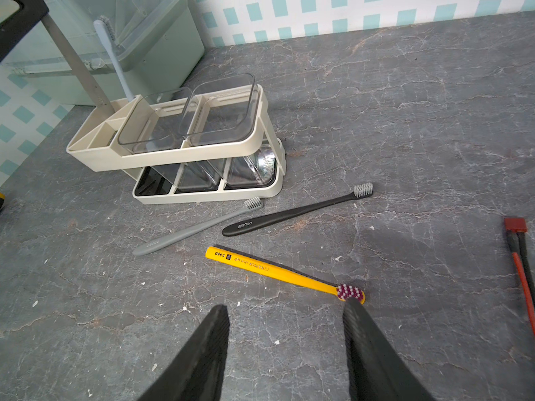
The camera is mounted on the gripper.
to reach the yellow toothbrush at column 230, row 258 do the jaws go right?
no
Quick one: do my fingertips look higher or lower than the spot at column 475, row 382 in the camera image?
higher
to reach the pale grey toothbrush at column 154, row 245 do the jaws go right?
no
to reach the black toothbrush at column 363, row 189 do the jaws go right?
yes
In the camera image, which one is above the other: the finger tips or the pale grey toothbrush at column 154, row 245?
the pale grey toothbrush at column 154, row 245
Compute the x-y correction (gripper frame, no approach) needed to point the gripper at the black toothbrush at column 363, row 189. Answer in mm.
right by 90 mm and down by 21 mm
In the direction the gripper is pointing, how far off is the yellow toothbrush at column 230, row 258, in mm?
137 mm
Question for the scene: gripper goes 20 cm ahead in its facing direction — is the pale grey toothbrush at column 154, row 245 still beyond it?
no
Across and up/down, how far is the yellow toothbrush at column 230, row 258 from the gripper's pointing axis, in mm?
left by 61 mm and down by 89 mm
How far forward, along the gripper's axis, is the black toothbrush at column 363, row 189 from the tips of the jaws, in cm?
16.5 cm
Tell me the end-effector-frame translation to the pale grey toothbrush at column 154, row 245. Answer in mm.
left by 170 mm, down by 102 mm and forward by 173 mm
